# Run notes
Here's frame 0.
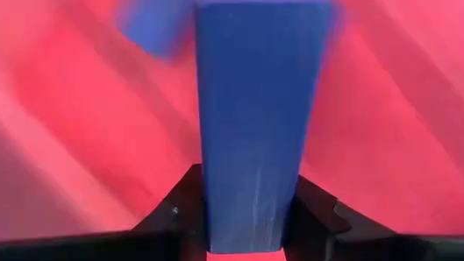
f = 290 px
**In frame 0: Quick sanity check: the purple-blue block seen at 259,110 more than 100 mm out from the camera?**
no

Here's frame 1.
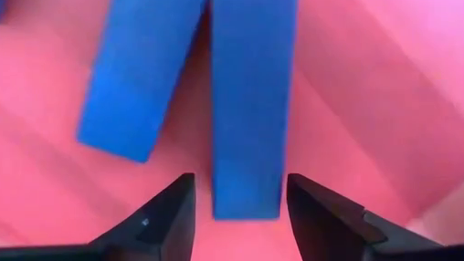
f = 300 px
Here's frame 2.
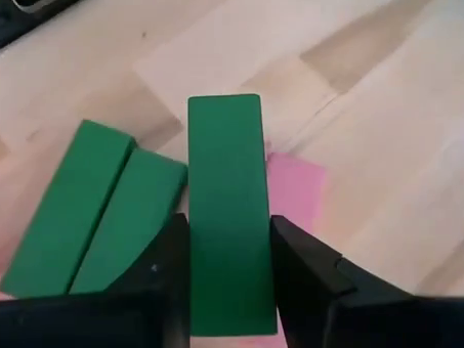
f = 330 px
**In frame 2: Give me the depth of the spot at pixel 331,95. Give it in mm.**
170 mm or so.

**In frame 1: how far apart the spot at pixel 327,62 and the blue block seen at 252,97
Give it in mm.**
Close to 35 mm.

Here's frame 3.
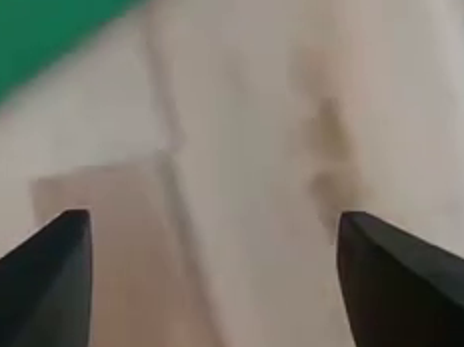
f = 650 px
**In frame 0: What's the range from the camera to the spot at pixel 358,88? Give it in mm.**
Approximately 131 mm.

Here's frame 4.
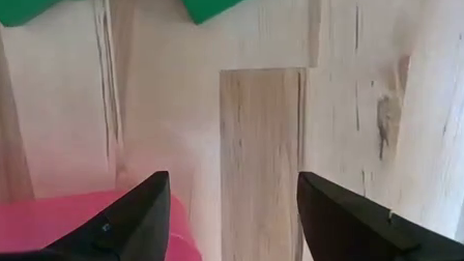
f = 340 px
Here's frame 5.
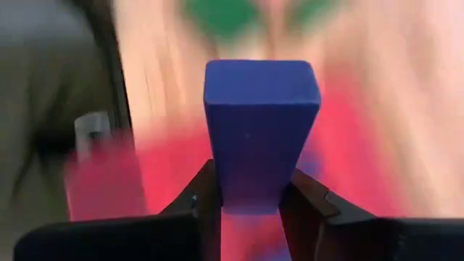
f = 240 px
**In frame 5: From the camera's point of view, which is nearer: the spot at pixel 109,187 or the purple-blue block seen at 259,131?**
The purple-blue block seen at 259,131 sits closer.

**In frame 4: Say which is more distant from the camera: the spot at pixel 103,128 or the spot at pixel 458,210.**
That would be the spot at pixel 458,210.

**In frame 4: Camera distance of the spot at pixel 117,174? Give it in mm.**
153 mm or so.

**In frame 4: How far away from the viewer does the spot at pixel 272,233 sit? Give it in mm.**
Close to 175 mm.

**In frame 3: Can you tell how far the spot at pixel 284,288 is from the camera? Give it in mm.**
Estimated at 176 mm.

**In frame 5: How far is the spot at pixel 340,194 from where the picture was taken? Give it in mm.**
Estimated at 190 mm.

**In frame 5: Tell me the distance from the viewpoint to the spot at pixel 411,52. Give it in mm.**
198 mm or so.

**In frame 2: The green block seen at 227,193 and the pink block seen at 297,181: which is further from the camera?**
The pink block is further.

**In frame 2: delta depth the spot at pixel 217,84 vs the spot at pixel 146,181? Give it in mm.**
by 33 mm

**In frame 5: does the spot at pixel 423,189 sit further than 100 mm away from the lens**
yes

